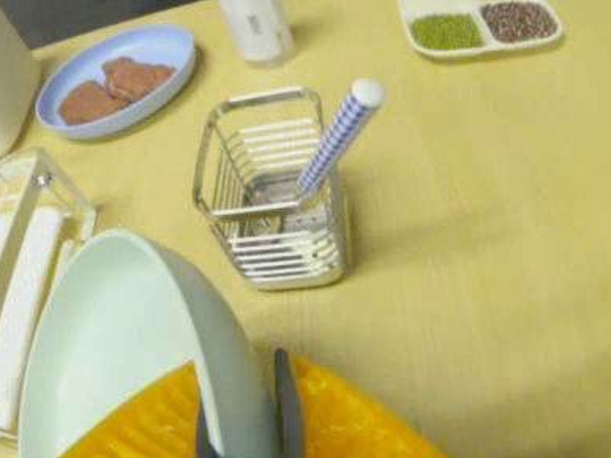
front-most of the spot at x=491, y=405, the spot at x=256, y=345 = the spot at x=491, y=405
the spot at x=146, y=422 observed depth = 10.6 cm
the spot at x=289, y=117 distance from viewpoint = 45.6 cm
farther one between the spot at x=283, y=155 and the spot at x=553, y=213 = the spot at x=283, y=155
the spot at x=146, y=422 → the spot at x=491, y=405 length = 21.7 cm
the spot at x=447, y=253 camera depth = 33.1 cm
